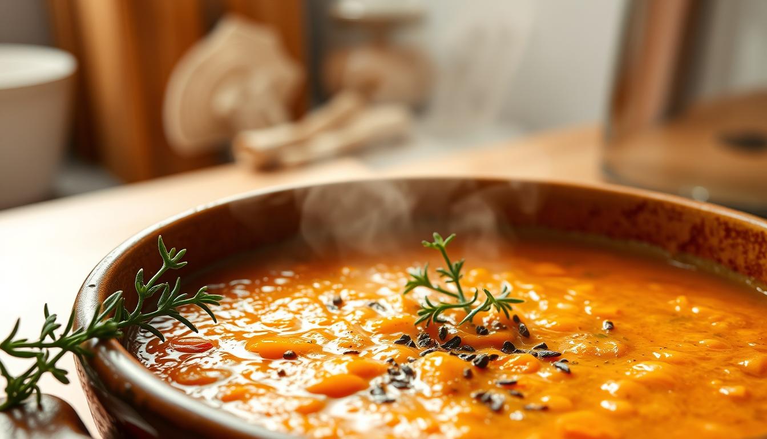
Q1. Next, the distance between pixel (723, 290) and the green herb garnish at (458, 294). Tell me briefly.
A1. My estimate is 9.3 centimeters.

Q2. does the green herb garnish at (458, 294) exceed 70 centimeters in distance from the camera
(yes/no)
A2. no

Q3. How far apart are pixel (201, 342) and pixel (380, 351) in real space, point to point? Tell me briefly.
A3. Approximately 5.6 centimeters.

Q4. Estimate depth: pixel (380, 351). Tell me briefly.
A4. Looks like 33.7 centimeters.

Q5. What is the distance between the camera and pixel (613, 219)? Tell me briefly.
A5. Close to 41.0 centimeters.

